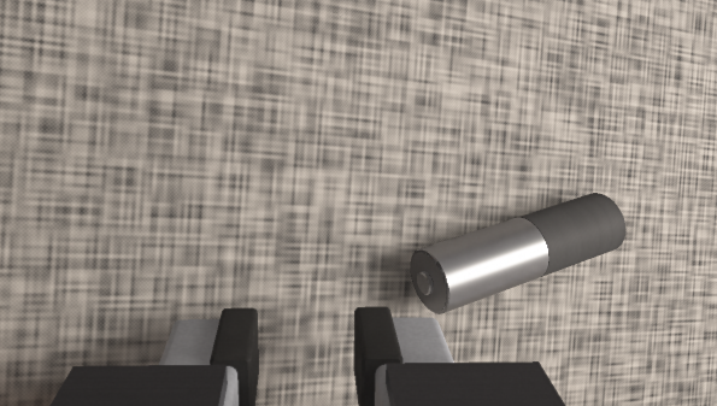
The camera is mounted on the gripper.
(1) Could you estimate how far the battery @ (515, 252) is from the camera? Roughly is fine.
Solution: approximately 15 cm
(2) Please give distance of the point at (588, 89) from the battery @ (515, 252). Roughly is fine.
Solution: approximately 5 cm
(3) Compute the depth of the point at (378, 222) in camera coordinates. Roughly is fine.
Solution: approximately 15 cm
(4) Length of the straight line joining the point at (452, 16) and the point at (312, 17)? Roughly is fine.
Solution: approximately 3 cm
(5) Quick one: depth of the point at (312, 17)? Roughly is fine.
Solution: approximately 14 cm
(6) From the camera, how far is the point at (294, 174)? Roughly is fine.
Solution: approximately 14 cm
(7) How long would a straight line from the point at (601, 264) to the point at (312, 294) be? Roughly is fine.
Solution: approximately 8 cm
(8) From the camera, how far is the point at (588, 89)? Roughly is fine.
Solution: approximately 17 cm
